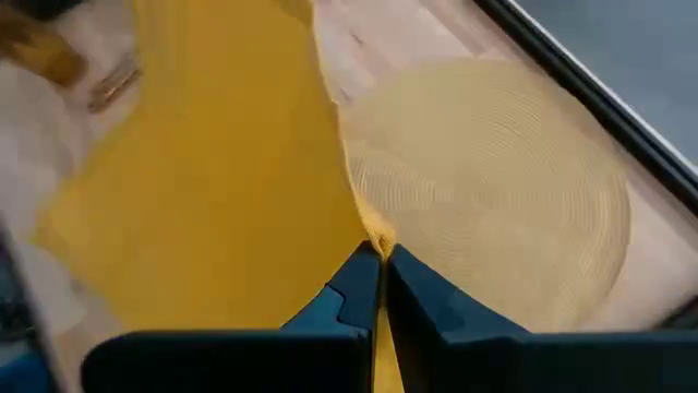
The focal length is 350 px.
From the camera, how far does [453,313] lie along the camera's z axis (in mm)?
63

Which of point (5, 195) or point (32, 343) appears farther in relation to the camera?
point (5, 195)

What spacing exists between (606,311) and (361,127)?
1.139 ft

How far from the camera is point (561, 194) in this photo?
41.0 centimetres

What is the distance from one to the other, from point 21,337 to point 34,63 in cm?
37.4

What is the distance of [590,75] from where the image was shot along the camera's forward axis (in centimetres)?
43.1

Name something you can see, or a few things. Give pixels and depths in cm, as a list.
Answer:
- straw mat [513,187]: 41.8 cm

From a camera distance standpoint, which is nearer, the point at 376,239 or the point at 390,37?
the point at 376,239

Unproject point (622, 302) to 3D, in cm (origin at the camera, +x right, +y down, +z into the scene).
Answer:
(29.3, 11.2, 37.8)

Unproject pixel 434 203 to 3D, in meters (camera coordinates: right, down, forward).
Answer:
(0.101, 0.006, 0.425)

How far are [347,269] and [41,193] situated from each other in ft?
1.935

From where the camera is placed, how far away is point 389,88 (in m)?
0.467

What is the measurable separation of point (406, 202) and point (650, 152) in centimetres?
28.3

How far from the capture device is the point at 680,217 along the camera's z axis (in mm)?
391

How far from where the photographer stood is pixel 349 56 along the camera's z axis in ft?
1.594

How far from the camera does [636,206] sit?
1.307ft

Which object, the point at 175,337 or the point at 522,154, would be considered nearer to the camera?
the point at 175,337

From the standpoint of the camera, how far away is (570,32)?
0.458 metres
